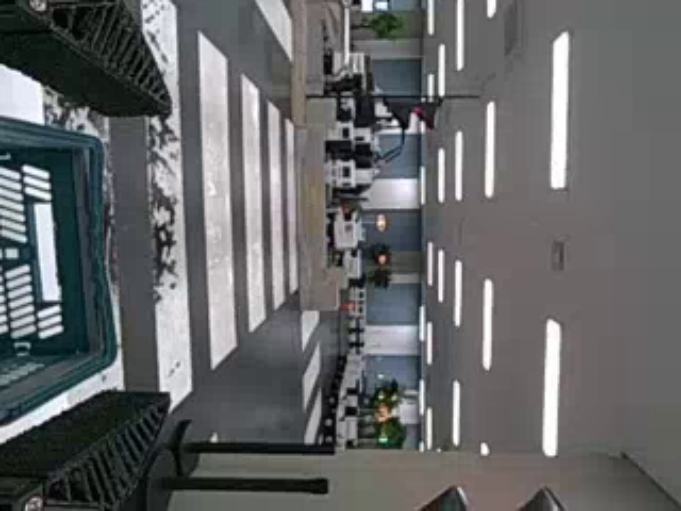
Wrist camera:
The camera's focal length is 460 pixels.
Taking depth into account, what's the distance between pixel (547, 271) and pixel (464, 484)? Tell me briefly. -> Best guess: 2.30 metres.
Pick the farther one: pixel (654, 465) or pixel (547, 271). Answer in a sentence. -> That's pixel (547, 271).
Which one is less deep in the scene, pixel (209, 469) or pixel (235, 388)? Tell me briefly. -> Looks like pixel (209, 469).
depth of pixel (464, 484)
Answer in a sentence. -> Its depth is about 2.63 metres.
